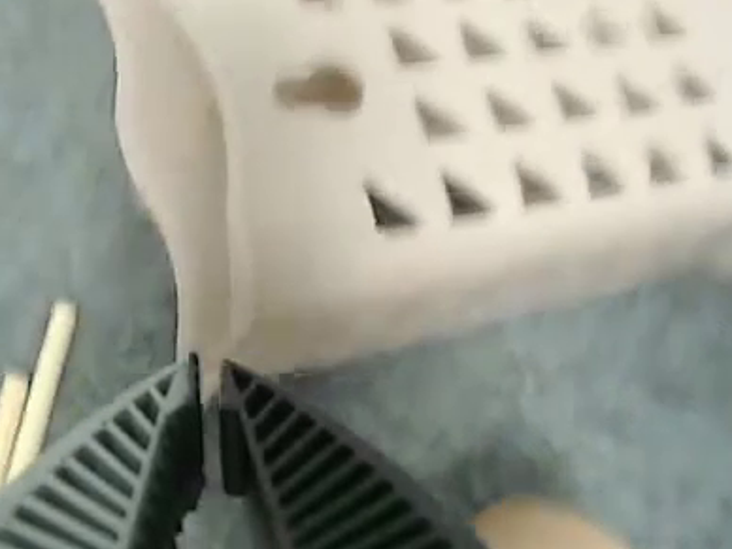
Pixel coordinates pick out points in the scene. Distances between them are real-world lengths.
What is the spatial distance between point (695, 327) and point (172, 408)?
190 mm

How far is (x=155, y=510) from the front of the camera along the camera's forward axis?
0.100 metres

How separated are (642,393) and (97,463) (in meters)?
0.182

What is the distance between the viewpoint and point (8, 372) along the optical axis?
7.78 inches

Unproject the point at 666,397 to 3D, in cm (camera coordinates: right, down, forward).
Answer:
(8.4, 3.5, 24.9)

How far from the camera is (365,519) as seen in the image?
0.097m

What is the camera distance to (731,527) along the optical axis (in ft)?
0.784

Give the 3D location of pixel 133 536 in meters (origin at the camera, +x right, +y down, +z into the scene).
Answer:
(-0.026, 0.029, 0.092)

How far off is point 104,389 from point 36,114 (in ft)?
0.261

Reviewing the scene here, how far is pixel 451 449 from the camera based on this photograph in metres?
0.224

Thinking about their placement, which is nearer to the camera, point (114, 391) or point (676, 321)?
point (114, 391)

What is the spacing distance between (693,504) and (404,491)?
16.5 centimetres

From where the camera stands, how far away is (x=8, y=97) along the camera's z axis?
0.741ft

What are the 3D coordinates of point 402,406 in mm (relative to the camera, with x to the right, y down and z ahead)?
(10, 35, 225)

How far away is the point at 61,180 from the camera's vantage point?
221 millimetres

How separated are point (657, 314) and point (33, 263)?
17.7cm

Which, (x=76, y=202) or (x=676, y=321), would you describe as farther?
(x=676, y=321)

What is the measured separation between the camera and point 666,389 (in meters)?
0.250

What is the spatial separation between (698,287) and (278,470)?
197 mm

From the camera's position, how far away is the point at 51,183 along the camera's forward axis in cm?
22.0
